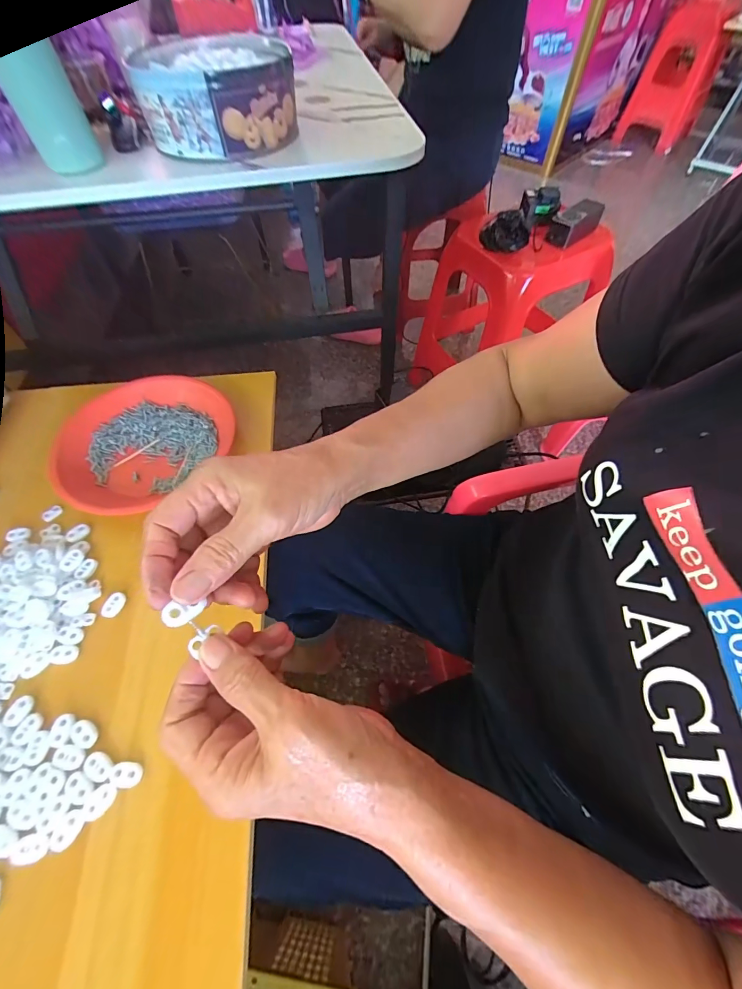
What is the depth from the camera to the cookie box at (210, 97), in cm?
49.6
